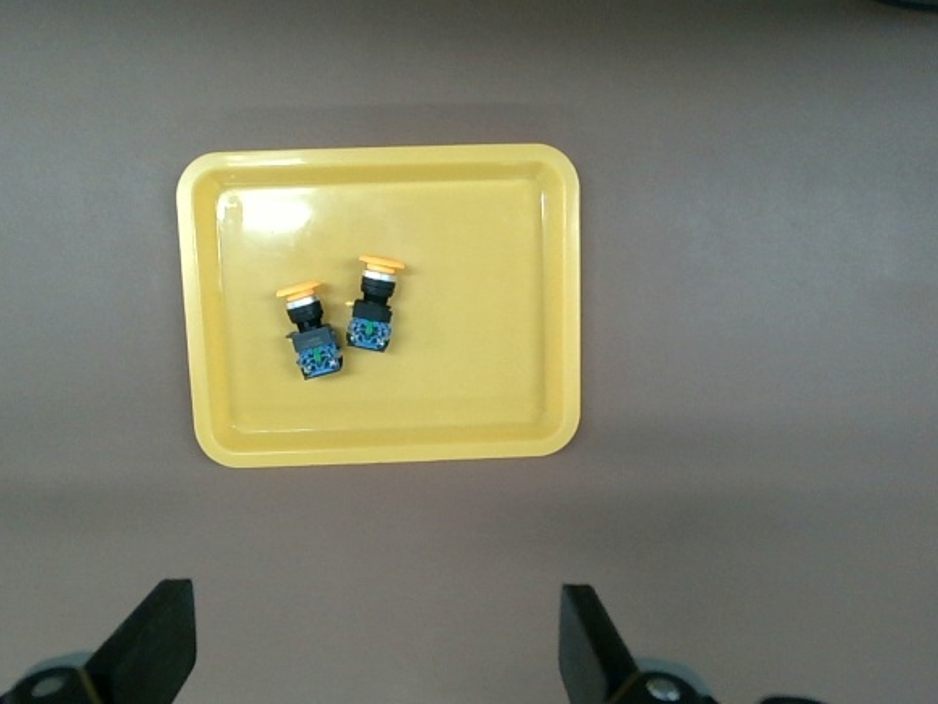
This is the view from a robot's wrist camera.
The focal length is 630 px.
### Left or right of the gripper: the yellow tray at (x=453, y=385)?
right

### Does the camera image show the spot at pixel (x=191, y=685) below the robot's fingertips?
yes

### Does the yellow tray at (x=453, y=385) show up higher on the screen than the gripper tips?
yes

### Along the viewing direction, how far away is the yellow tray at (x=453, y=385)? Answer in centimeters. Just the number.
56.8

